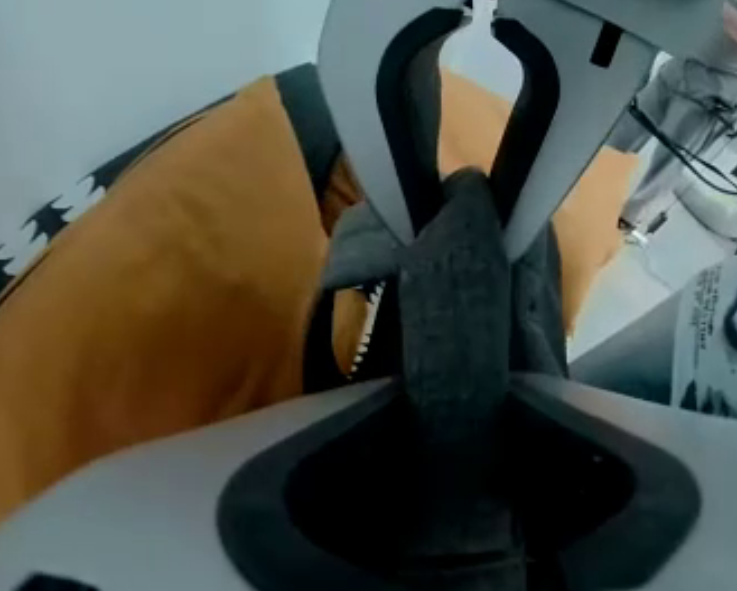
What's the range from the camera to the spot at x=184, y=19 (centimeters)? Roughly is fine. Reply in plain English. Looking through the camera, the spot at x=184, y=19 is about 25 cm away.
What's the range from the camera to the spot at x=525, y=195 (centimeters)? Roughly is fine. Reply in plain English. Looking through the camera, the spot at x=525, y=195 is about 10 cm away.
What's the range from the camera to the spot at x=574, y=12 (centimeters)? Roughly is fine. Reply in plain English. Looking through the camera, the spot at x=574, y=12 is about 6 cm away.
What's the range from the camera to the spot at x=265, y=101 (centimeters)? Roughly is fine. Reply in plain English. Looking through the camera, the spot at x=265, y=101 is about 30 cm away.
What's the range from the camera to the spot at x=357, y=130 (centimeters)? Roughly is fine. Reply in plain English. Looking through the camera, the spot at x=357, y=130 is about 10 cm away.
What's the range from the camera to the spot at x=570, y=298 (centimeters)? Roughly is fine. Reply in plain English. Looking through the camera, the spot at x=570, y=298 is about 54 cm away.
